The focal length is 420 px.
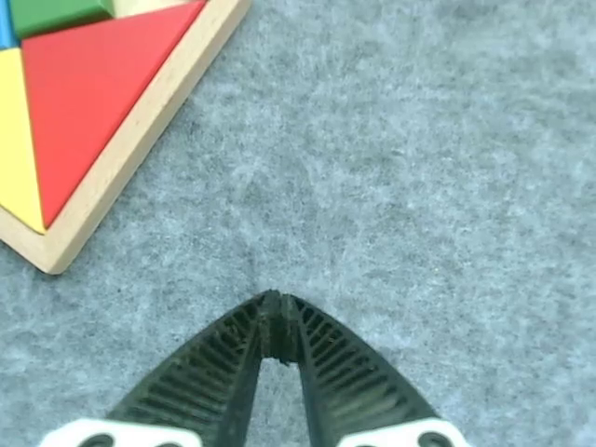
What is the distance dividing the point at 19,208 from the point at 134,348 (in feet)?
0.204

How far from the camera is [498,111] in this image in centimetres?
14.3

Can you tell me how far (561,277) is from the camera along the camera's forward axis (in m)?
0.137

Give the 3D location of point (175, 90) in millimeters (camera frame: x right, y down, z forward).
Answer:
(-46, -46, 145)

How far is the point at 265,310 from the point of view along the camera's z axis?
0.115 meters

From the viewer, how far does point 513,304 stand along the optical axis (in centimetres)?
13.7

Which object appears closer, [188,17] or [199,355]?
[199,355]

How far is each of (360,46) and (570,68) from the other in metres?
0.071

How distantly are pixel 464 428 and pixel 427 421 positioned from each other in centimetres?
7.2

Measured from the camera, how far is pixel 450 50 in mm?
146

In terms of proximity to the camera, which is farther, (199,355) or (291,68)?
(291,68)

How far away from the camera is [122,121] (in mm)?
144

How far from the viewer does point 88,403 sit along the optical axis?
146 millimetres

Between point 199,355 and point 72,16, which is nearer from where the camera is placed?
point 199,355

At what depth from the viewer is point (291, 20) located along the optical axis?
152 millimetres

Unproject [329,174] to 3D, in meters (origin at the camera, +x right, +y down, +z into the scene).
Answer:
(0.007, -0.017, 0.146)

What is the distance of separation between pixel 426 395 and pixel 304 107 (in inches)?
4.16

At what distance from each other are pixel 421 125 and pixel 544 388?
0.095 metres

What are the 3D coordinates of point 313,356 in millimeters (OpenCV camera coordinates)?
(1, 31, 98)

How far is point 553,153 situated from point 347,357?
10.1 cm

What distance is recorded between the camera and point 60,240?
14.2cm
